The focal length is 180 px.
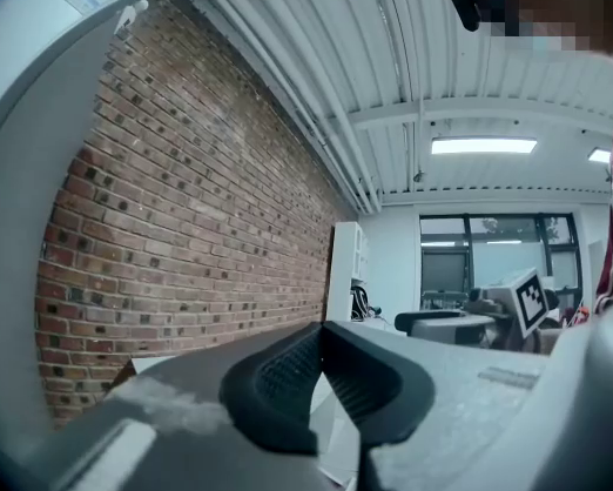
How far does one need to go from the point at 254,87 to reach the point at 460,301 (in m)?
3.816

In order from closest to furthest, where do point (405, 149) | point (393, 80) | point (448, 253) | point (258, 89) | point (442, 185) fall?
point (258, 89)
point (393, 80)
point (405, 149)
point (442, 185)
point (448, 253)

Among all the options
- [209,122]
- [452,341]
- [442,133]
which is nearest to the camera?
[452,341]

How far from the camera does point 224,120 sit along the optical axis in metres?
0.806

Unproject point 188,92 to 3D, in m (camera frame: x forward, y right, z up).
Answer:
(0.594, -0.592, 0.731)

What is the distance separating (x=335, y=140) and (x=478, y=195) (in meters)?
2.657

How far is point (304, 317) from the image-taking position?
158.8 centimetres

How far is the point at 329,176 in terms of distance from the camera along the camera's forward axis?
207.5cm

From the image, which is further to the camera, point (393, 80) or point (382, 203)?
point (382, 203)

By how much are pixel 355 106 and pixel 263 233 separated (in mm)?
1579

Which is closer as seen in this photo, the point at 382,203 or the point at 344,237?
the point at 344,237

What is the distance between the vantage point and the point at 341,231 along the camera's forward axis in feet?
6.584

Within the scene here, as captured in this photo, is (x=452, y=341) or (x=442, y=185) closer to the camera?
(x=452, y=341)

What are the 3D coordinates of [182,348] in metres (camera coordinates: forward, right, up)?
(0.672, -0.567, -0.479)

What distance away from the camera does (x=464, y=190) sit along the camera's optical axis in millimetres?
2258

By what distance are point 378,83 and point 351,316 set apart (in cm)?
245.1

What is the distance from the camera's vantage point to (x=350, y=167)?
6.161 ft

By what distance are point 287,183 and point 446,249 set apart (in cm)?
290.3

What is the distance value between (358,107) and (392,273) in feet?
7.829

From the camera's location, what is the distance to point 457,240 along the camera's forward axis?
2495mm

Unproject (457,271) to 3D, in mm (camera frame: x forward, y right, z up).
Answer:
(2423, 2532, -498)

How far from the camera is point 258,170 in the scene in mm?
1071

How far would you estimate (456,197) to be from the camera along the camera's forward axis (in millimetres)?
2319
